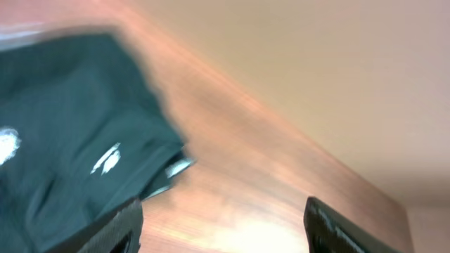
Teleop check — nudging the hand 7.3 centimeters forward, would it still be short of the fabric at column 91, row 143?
Yes.

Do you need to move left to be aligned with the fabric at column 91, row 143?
Yes.

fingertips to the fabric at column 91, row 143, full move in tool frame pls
Left: 15.4 centimeters, then down: 5.9 centimeters, then forward: 15.6 centimeters.

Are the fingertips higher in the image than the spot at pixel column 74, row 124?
No.

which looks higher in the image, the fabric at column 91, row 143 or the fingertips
The fabric at column 91, row 143.

